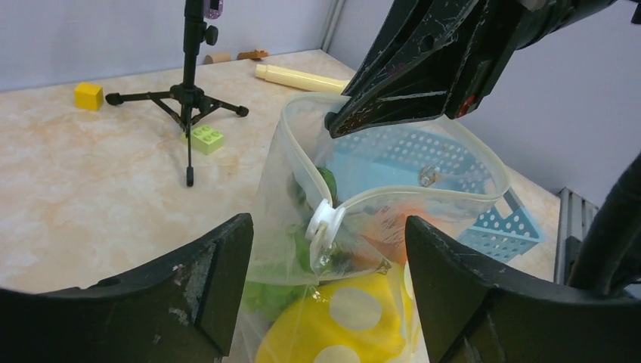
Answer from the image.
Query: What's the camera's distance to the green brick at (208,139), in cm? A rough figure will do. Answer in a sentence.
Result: From where the picture was taken, the green brick at (208,139) is about 44 cm away.
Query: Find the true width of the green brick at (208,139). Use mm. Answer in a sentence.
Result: The span of the green brick at (208,139) from edge to edge is 41 mm.
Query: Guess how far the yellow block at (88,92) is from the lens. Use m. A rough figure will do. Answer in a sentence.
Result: In camera coordinates, the yellow block at (88,92) has a depth of 0.42 m.
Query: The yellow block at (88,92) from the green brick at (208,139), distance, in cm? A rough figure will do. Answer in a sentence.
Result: The green brick at (208,139) lies at a distance from the yellow block at (88,92) of about 17 cm.
